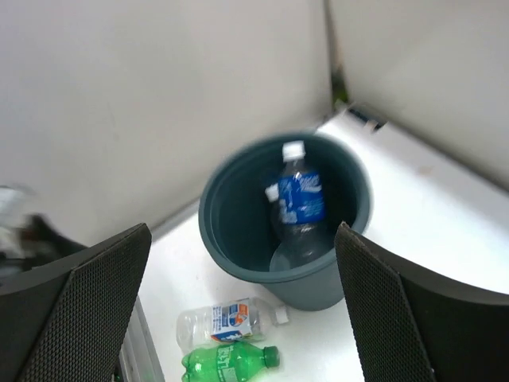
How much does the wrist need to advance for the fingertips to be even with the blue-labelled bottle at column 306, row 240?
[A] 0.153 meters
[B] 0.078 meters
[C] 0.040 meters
[A] 0.153 meters

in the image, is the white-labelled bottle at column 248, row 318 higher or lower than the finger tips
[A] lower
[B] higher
[A] lower

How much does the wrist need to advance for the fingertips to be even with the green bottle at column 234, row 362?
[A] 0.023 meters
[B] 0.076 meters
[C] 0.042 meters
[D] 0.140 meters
[A] 0.023 meters

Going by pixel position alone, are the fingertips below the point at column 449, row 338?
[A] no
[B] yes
[A] no

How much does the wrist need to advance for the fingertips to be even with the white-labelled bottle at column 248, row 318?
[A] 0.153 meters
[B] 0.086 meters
[B] 0.086 meters

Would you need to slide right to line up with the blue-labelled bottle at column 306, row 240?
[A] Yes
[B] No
[A] Yes

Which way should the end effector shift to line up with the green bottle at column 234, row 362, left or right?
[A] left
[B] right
[A] left

